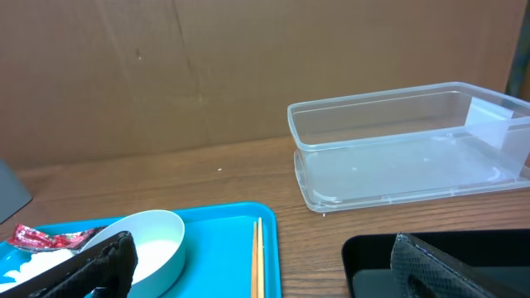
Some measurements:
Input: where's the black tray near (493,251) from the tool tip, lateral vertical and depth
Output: right: 221 mm, then down: 125 mm, then forward: 121 mm
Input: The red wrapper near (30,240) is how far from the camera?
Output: approx. 368 mm
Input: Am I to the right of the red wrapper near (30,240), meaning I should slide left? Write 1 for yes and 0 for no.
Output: 1
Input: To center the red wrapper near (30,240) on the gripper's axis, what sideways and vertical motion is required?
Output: left: 323 mm, then down: 198 mm
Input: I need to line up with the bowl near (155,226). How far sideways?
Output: left: 144 mm
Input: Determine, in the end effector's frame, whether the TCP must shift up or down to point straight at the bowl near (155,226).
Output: down
